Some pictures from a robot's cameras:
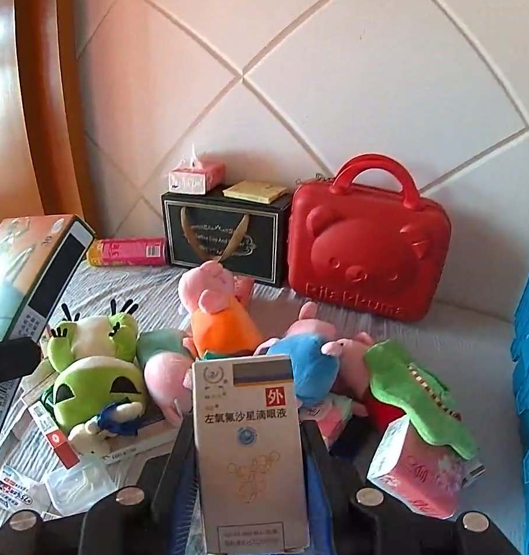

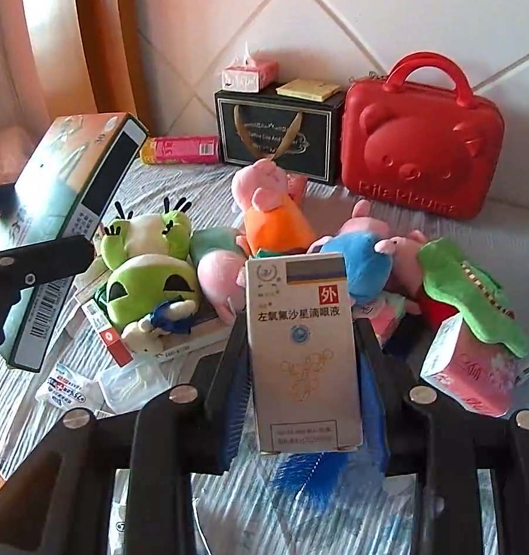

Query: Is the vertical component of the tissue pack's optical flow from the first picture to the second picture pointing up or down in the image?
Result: up
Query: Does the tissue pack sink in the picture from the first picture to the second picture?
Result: no
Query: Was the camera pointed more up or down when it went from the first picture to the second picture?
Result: down
